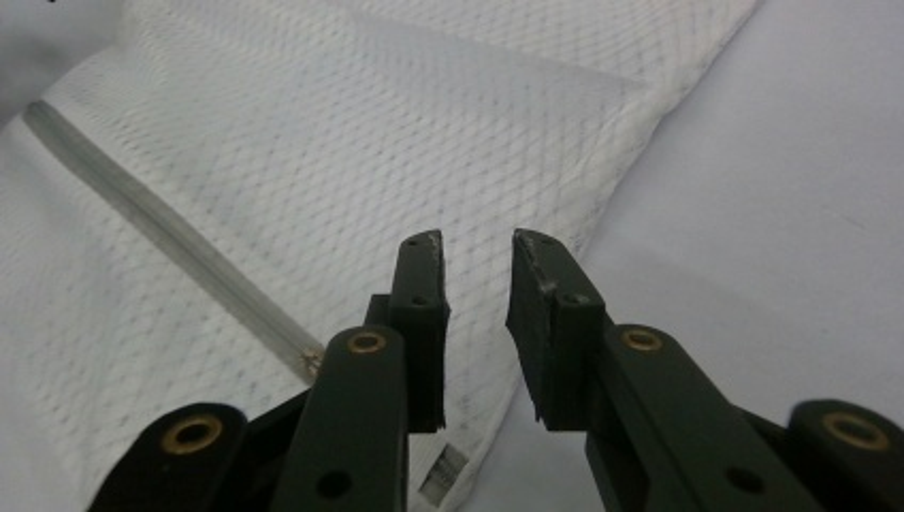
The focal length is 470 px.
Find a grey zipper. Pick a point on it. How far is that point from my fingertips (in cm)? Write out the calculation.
Where the fingertips would meet: pixel (487, 282), depth ≈ 11.2 cm
Grey zipper: pixel (141, 208), depth ≈ 19.2 cm
Ahead = object depth − fingertip depth = 19.2 − 11.2 = 8.0 cm
Right of the fingertips ≈ -13.8 cm
Down from the fingertips ≈ -2.6 cm
Total distance = √(ahead² + right² + down²) = √(8.0² + (-13.8)² + (-2.6)²) = 16.2 cm
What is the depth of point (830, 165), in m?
0.135
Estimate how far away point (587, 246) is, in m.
0.143
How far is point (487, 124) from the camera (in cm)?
17.3
